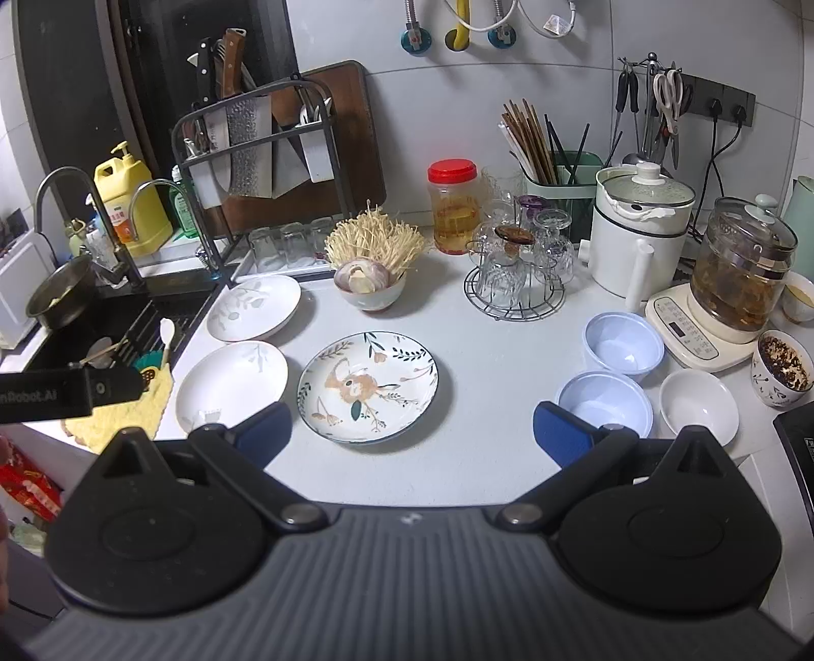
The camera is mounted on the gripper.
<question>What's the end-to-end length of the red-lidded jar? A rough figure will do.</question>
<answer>19 centimeters</answer>
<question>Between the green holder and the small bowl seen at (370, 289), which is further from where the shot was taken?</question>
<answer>the green holder</answer>
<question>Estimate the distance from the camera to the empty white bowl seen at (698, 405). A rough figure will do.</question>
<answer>38 centimeters</answer>
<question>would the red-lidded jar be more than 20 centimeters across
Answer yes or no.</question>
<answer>no</answer>
